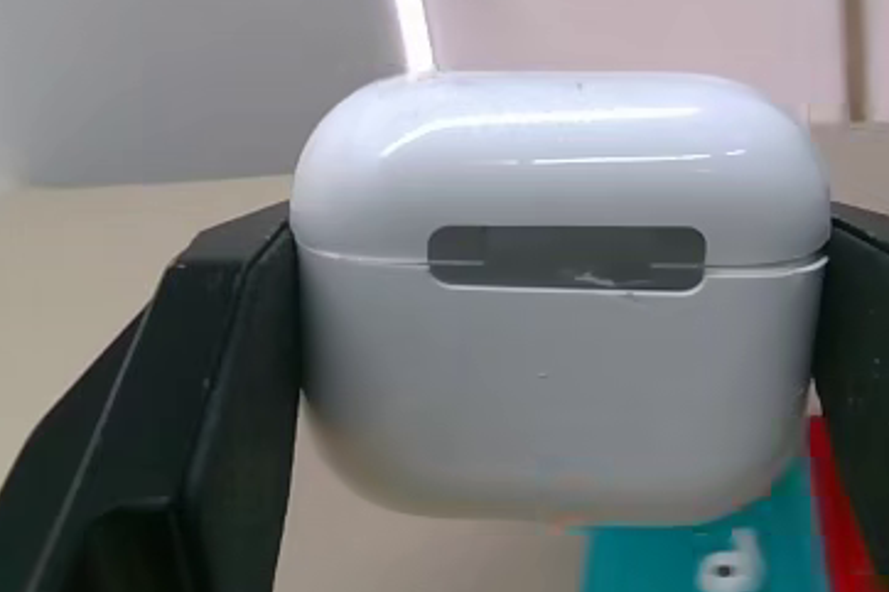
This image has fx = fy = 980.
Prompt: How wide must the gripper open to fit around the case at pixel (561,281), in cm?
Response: 4.6 cm

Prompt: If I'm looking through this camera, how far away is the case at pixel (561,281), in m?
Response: 0.087 m

